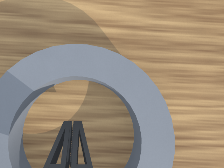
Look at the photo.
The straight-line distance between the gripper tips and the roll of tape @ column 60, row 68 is 35 millimeters.
